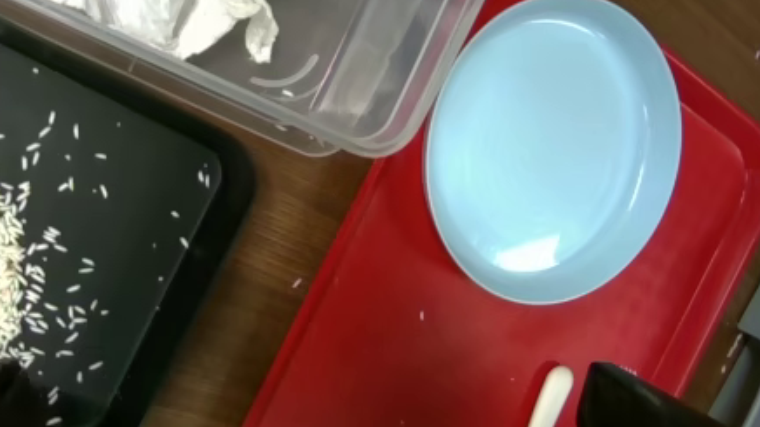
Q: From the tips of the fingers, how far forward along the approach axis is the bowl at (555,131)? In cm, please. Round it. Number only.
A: 26
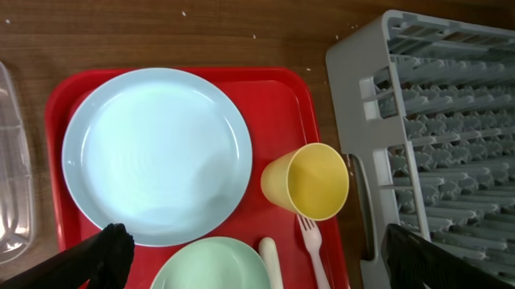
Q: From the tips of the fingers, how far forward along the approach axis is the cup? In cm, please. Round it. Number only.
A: 20
